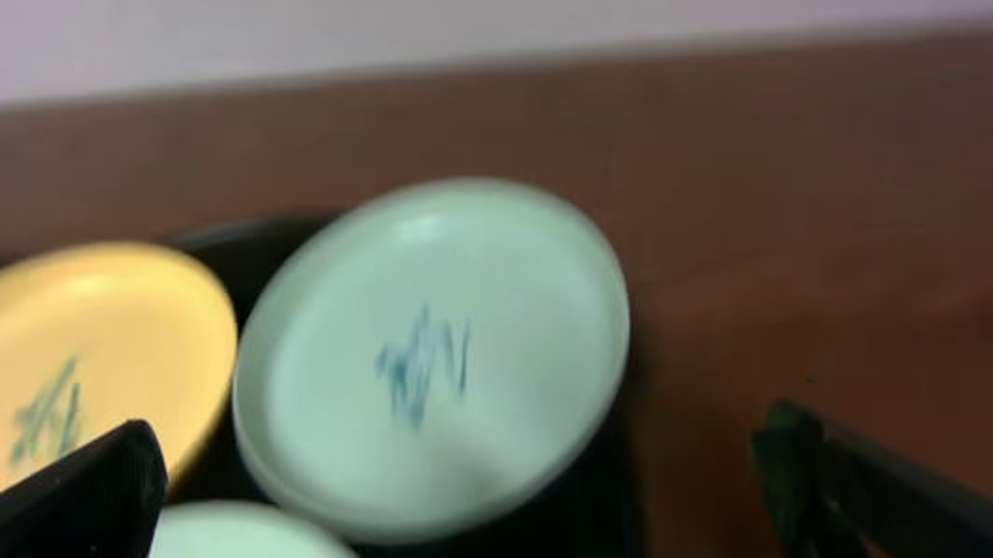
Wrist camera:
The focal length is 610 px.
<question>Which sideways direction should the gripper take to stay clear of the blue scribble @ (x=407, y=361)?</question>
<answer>right</answer>
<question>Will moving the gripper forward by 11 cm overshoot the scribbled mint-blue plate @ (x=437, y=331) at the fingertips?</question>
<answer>no</answer>
